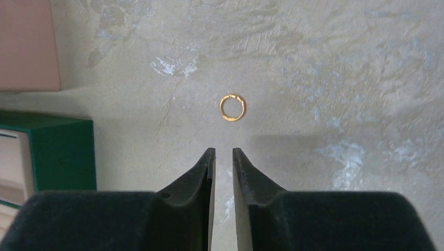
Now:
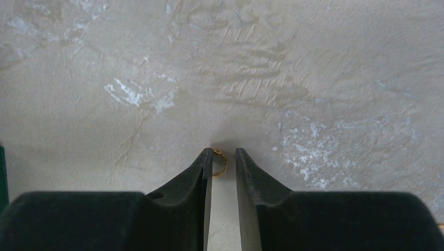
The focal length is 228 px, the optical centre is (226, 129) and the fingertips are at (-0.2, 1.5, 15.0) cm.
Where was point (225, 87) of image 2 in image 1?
[233, 46]
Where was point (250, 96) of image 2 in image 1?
[253, 50]
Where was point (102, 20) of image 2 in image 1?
[147, 18]
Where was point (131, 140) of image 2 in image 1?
[169, 103]
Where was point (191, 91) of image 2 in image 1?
[208, 55]
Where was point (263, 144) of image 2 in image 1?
[271, 89]
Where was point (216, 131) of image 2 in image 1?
[230, 84]
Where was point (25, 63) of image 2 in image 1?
[105, 58]
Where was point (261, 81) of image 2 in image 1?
[261, 35]
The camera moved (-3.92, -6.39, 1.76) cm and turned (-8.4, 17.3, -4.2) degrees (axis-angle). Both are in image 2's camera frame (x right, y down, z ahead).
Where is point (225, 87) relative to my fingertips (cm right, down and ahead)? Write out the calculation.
Same point in image 1: (233, 46)
Lens distortion: small
Corrected for the turn = (233, 46) rotated by (8.4, -17.3, 4.2) degrees = (169, 0)
Shift in y = 0 - 87 = -87 px
Pixels from centre = 0 - 129 = -129 px
Depth = (focal length × move down - pixels from centre × move ahead) / shift = (228 × (-6.39) - (-129) × 1.76) / (-87) = (-1456.92 - (-227.04)) / (-87) = -1229.88 / (-87) = 14.1 cm
Right of the camera = (x - centre x) × depth / focal length = (225 - 226) × 14.1 / 228 = -0.1 cm
Down from the camera = (y - centre y) × depth / focal length = (87 - 129) × 14.1 / 228 = -2.6 cm
From the fingertips = (right, down, depth) - fingertips = (-0.1, -2.6, 14.1) - (-0.2, 1.5, 15.0) = (0.1, -4.1, -0.9) cm
Is that point where the fingertips would close? no
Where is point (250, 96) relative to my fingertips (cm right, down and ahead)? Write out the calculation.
Same point in image 1: (253, 50)
Lens distortion: small
Corrected for the turn = (253, 50) rotated by (8.4, -17.3, 4.2) degrees = (190, 9)
Shift in y = 9 - 96 = -87 px
Pixels from centre = 9 - 129 = -120 px
Depth = (focal length × move down - pixels from centre × move ahead) / shift = (228 × (-6.39) - (-120) × 1.76) / (-87) = (-1456.92 - (-211.2)) / (-87) = -1245.72 / (-87) = 14.3 cm
Right of the camera = (x - centre x) × depth / focal length = (250 - 226) × 14.3 / 228 = 1.5 cm
Down from the camera = (y - centre y) × depth / focal length = (96 - 129) × 14.3 / 228 = -2.1 cm
From the fingertips = (right, down, depth) - fingertips = (1.5, -2.1, 14.3) - (-0.2, 1.5, 15.0) = (1.7, -3.6, -0.7) cm
Is that point where the fingertips would close? no
